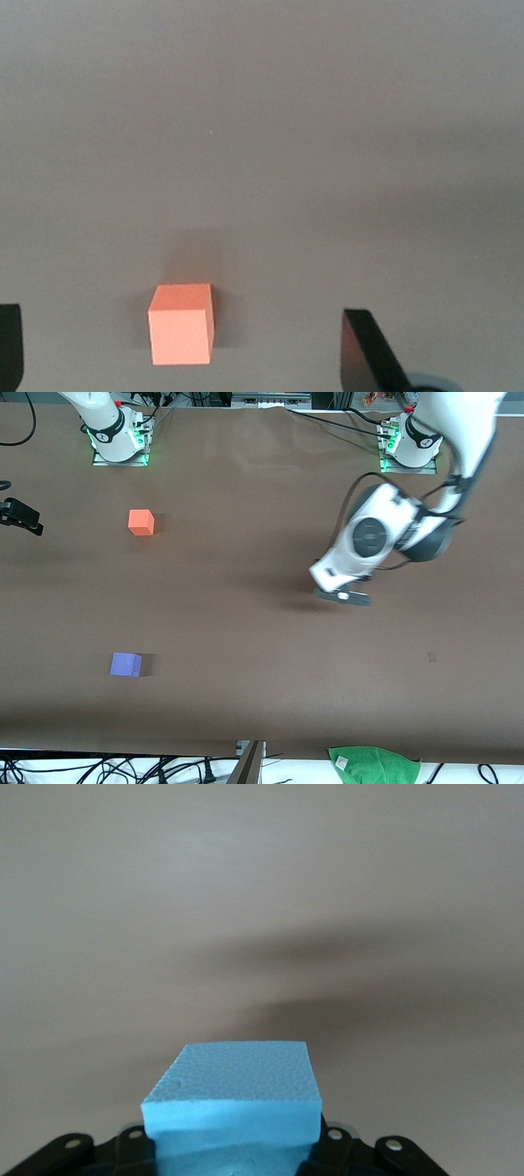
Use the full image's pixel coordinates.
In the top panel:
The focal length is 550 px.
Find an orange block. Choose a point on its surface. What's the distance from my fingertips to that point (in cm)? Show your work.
Where the fingertips would meet: at (187, 319), depth ~ 16.4 cm
Orange block: at (182, 324), depth ~ 57.1 cm
Ahead = object depth - fingertip depth = 57.1 - 16.4 = 40.7 cm
Right of the fingertips ~ -3.2 cm
Down from the fingertips ~ 15.5 cm
Straight-line distance = sqrt(ahead**2 + right**2 + down**2) = sqrt(40.7**2 + (-3.2)**2 + 15.5**2) = 43.7 cm
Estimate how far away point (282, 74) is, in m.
0.57
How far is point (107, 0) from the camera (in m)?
0.56
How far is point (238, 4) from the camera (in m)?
0.56
